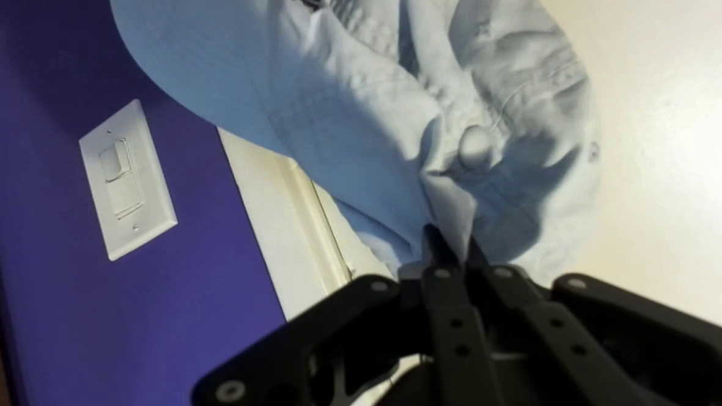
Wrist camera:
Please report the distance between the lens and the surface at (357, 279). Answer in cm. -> 12.3
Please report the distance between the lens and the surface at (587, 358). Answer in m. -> 0.086
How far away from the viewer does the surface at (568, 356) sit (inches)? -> 3.4
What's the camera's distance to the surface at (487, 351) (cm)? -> 8.9
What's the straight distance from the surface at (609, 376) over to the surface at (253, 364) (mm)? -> 67
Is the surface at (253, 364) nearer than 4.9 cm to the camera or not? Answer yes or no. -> No.
